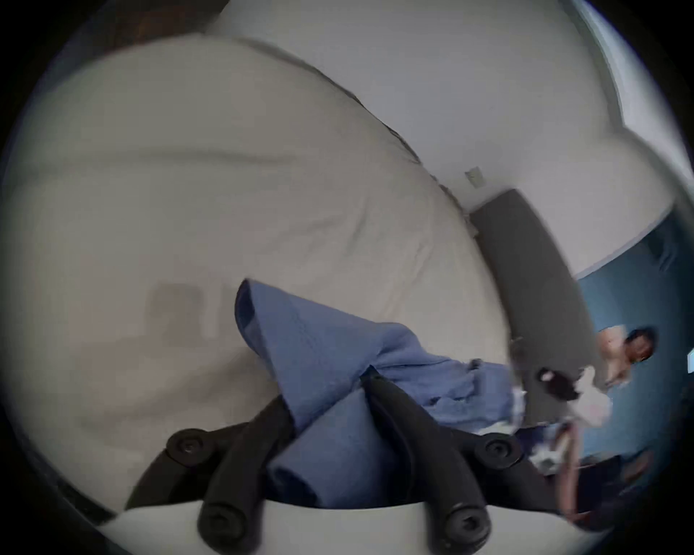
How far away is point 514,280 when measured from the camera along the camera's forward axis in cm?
93.9

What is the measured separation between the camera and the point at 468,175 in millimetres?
1173

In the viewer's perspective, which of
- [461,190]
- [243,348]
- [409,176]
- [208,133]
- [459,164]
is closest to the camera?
[243,348]

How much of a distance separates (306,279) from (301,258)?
2.6 centimetres

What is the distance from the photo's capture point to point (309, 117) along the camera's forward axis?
0.394m

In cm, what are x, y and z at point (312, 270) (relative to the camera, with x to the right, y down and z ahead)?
(-3.9, -0.8, 22.8)

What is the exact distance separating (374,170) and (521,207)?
4.102 feet

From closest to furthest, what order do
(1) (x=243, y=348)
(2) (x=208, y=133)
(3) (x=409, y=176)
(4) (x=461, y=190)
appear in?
(1) (x=243, y=348)
(2) (x=208, y=133)
(3) (x=409, y=176)
(4) (x=461, y=190)

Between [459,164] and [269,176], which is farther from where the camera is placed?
[459,164]

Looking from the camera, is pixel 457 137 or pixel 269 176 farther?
pixel 457 137

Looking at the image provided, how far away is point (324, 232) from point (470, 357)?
454 millimetres

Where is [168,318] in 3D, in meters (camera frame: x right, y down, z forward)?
(-0.137, 0.031, 0.117)

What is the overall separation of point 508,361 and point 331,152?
40.64 inches

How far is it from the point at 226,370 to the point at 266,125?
37.2cm

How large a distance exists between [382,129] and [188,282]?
109.2 centimetres

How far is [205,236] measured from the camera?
0.159 m

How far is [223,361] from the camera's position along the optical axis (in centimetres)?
13.6

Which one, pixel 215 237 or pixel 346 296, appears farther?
pixel 346 296

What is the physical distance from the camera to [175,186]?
14.8cm

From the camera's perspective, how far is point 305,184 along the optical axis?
28.0 centimetres

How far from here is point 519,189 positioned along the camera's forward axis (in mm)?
1115

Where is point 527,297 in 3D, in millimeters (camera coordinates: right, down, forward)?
(979, 107, 837)

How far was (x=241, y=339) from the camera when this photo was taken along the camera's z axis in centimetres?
15.3
